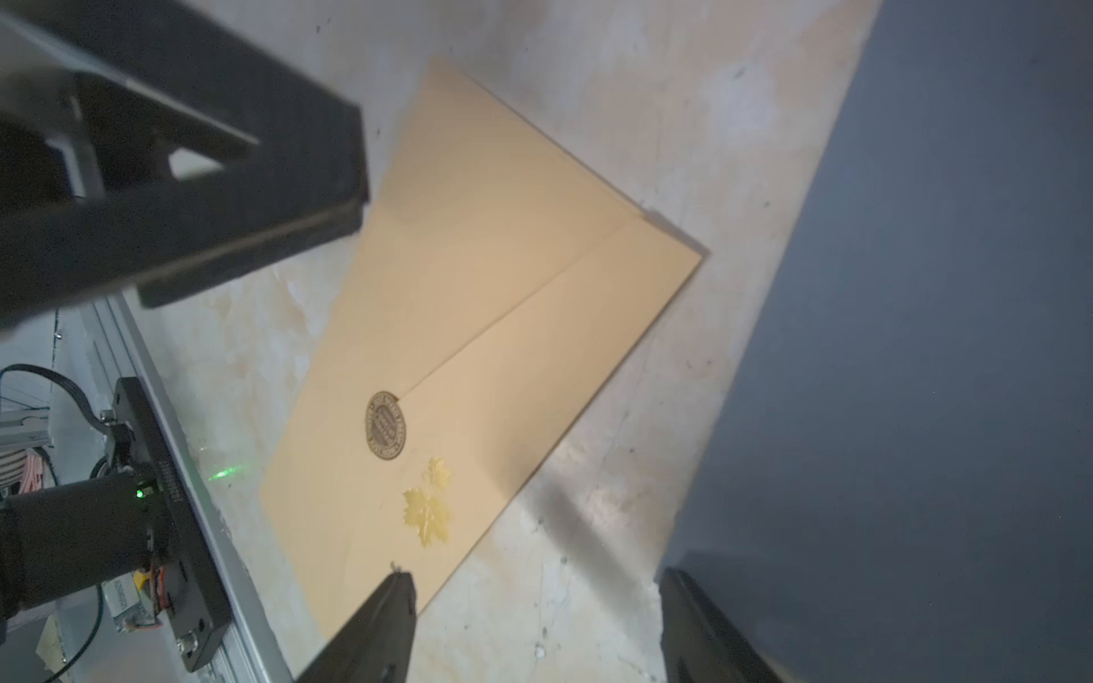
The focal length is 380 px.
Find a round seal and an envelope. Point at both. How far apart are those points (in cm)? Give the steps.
Round seal: pixel (385, 425), depth ≈ 15.0 cm
Envelope: pixel (514, 276), depth ≈ 11.4 cm
Offset across the image ≈ 7.1 cm
Depth offset = 15.0 - 11.4 = 3.6 cm
Total distance = sqrt(offset across the image^2 + depth offset^2) = sqrt(7.1^2 + 3.6^2) = 8.0 cm
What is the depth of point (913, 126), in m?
0.069
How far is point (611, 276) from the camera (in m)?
0.099
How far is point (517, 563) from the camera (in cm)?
12.1
